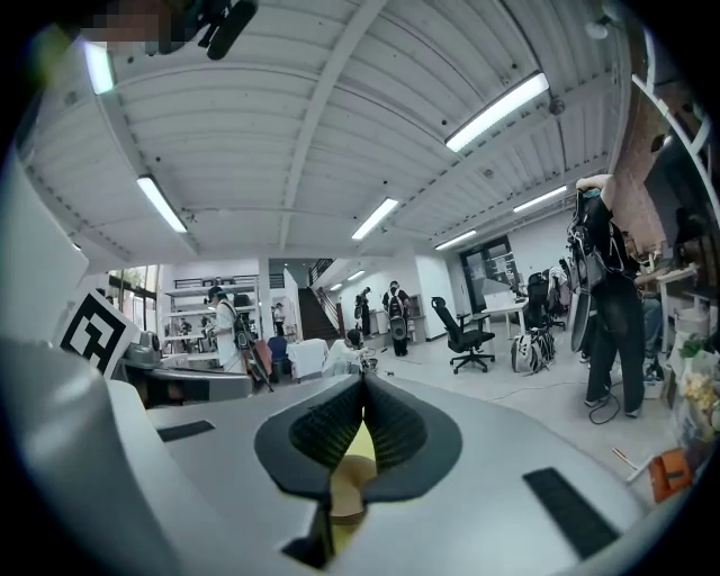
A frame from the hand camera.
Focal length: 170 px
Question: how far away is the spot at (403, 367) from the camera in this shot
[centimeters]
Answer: 290.6 cm

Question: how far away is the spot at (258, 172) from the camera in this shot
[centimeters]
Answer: 175.8 cm

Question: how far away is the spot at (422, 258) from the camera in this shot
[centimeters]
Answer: 491.8 cm

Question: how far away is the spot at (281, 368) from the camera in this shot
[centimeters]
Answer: 322.1 cm

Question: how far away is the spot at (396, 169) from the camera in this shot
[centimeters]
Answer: 219.8 cm

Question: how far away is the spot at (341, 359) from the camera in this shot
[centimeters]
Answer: 217.0 cm

